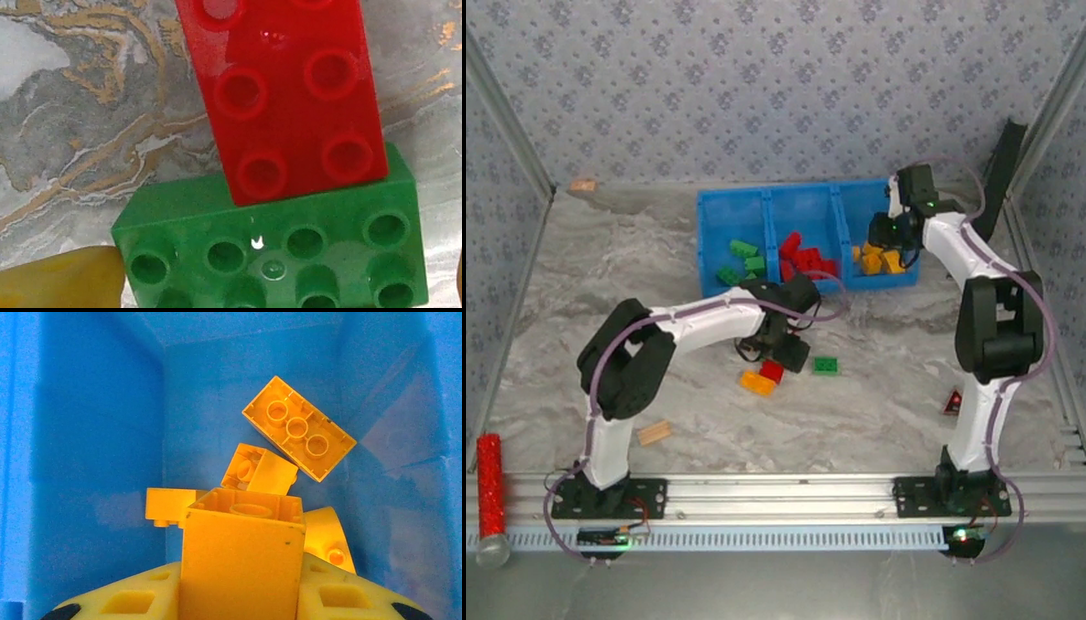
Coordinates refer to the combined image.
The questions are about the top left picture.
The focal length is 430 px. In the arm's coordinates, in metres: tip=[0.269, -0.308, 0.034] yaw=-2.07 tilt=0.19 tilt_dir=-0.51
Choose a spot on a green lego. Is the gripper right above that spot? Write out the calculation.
Green lego: pixel (275, 264)
Where the gripper would land: (286, 267)
Error right in the image: about -0.002 m
Error up in the image: about 0.001 m
Image right, in the arm's axes = (cos(yaw), sin(yaw)) = (cos(-2.07), sin(-2.07)) = (-0.479, -0.878)
Image up, in the arm's axes = (-sin(yaw), cos(yaw)) = (0.878, -0.479)
Move = error right * image right + error up * image up = -0.002 * (-0.479, -0.878) + 0.001 * (0.878, -0.479) = (0.002, 0.001) m
New position = tip + move = (0.269, -0.308) + (0.002, 0.001) = (0.271, -0.307) m
Length of the move = sqrt(0.002^2 + 0.001^2) = 0.002 m
Lined up (within 0.02 m)? 0.002 < 0.02, so yes
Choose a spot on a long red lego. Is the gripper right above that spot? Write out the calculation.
Long red lego: pixel (270, 16)
Where the gripper would land: (286, 267)
Error right in the image: about -0.002 m
Error up in the image: about 0.054 m
Image right, in the arm's axes = (cos(yaw), sin(yaw)) = (cos(-2.07), sin(-2.07)) = (-0.479, -0.878)
Image up, in the arm's axes = (-sin(yaw), cos(yaw)) = (0.878, -0.479)
Move = error right * image right + error up * image up = -0.002 * (-0.479, -0.878) + 0.054 * (0.878, -0.479) = (0.048, -0.024) m
New position = tip + move = (0.269, -0.308) + (0.048, -0.024) = (0.317, -0.332) m
Length of the move = sqrt(0.048^2 + (-0.024)^2) = 0.054 m
Lined up (within 0.02 m)? 0.054 >= 0.02, so no
